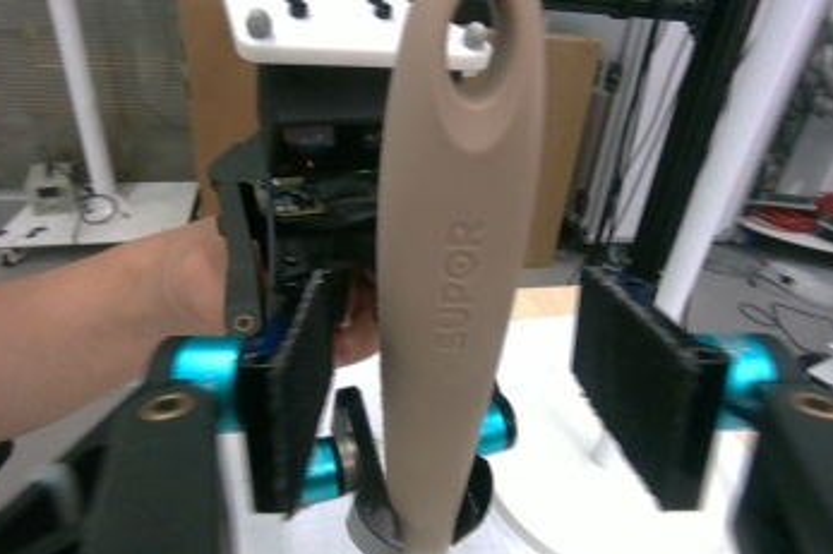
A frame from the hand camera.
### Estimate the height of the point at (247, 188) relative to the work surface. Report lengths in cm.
About 27.6 centimeters.

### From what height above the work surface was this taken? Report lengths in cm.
About 33.7 centimeters.

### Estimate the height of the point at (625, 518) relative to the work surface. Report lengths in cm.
About 0.0 centimeters.

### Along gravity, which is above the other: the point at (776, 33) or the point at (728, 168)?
The point at (776, 33).

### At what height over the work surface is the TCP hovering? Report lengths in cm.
About 27.6 centimeters.

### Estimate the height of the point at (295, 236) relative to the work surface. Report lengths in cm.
About 26.6 centimeters.

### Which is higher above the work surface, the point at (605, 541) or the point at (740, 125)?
The point at (740, 125).

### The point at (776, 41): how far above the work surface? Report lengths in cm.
About 32.0 centimeters.

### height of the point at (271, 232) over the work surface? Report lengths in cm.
About 26.8 centimeters.

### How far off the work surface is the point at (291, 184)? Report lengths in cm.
About 27.9 centimeters.

